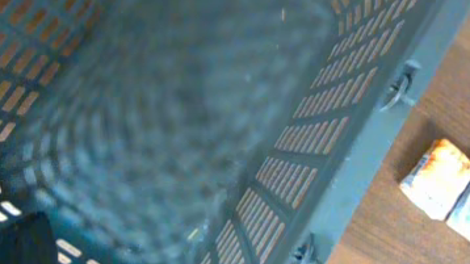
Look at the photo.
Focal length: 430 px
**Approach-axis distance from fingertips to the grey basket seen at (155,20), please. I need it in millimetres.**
About 384 millimetres.

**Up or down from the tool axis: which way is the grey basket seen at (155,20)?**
You'd move down.

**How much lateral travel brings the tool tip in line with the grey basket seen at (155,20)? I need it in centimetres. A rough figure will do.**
Looks like 13 centimetres left.

